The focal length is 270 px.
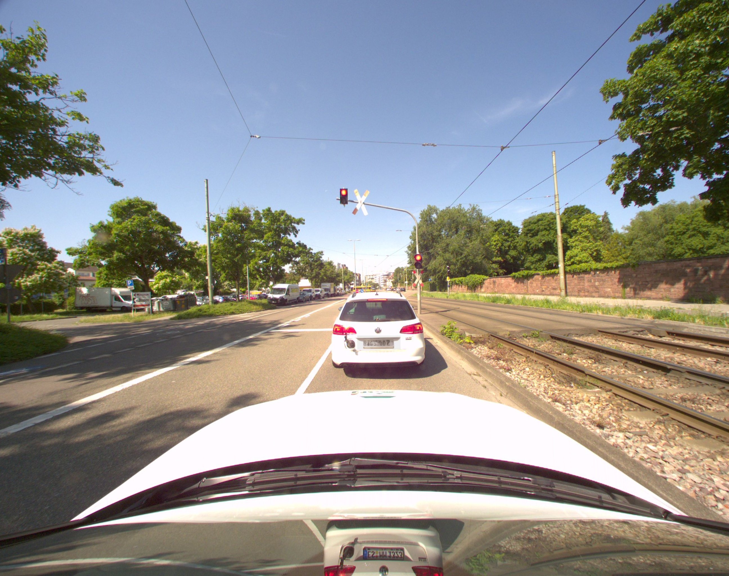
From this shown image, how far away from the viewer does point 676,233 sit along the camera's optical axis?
174 ft

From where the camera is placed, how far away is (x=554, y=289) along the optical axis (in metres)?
22.0

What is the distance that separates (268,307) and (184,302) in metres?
9.61

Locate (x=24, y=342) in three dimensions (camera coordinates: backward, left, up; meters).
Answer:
(-8.28, 10.46, -1.67)

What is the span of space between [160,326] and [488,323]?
15980 mm

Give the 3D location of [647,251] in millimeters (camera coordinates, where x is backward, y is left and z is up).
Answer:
(-59702, -60790, 7581)

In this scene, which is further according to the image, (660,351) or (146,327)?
(146,327)

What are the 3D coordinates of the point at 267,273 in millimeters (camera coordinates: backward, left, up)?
(-36164, 13478, 1738)

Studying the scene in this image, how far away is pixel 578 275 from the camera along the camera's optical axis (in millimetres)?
19221

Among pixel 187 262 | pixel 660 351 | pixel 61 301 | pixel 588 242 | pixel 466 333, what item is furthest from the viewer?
pixel 588 242

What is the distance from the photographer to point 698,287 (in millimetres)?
12158

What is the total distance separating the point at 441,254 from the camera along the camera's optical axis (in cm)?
5080

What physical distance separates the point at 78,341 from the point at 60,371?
7505 mm

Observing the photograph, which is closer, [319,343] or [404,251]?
[319,343]

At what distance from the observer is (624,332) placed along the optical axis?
6982 millimetres

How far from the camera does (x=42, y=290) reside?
27532mm

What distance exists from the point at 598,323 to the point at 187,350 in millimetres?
12065

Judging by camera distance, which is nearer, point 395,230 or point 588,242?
point 395,230

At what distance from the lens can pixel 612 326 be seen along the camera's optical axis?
26.2ft

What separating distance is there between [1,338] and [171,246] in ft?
60.4

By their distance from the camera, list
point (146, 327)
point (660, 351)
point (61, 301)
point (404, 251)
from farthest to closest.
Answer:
point (404, 251) > point (61, 301) > point (146, 327) > point (660, 351)

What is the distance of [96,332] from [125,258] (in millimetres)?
10921

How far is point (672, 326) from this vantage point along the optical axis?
7.62 meters
